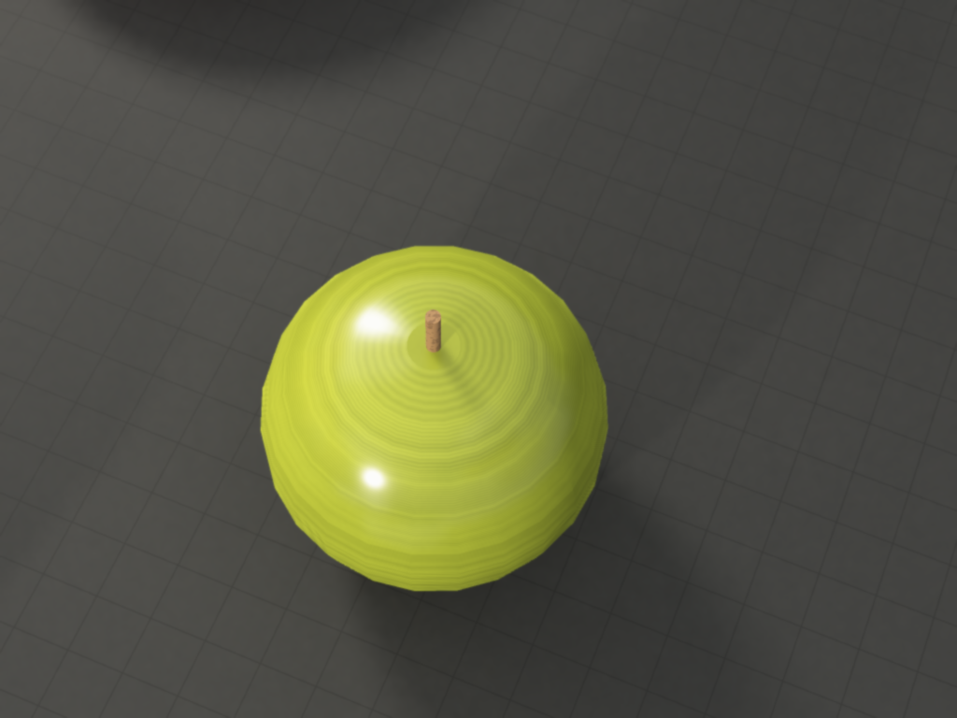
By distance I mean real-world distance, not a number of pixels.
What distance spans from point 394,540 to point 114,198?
116 millimetres

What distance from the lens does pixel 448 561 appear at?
0.937 ft

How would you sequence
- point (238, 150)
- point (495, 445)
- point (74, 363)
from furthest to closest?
point (238, 150)
point (74, 363)
point (495, 445)

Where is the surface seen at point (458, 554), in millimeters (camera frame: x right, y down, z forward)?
(-3, 32, 284)

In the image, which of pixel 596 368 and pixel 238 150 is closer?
pixel 596 368

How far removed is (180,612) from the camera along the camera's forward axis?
12.50 inches

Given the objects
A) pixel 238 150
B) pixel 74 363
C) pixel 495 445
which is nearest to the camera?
pixel 495 445

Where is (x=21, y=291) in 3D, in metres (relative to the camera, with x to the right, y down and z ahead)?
(-0.092, -0.014, 0.347)

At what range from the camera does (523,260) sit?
35.2 cm

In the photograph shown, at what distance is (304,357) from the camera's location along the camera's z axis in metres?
0.29

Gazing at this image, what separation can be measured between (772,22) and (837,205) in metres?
0.05

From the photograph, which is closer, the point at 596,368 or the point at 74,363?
the point at 596,368

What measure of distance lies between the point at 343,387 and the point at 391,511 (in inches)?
0.85

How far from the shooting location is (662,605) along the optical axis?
32.0 cm

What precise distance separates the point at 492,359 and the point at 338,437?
2.8 cm

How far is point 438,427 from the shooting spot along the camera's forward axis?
27.5cm

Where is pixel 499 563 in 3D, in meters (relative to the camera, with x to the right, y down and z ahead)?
(0.004, 0.035, 0.290)

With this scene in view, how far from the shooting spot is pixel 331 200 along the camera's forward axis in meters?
0.36

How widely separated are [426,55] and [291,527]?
0.11 metres

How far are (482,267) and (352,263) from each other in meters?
0.07

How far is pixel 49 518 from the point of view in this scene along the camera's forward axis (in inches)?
12.81

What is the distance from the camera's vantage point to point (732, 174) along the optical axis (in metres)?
0.36
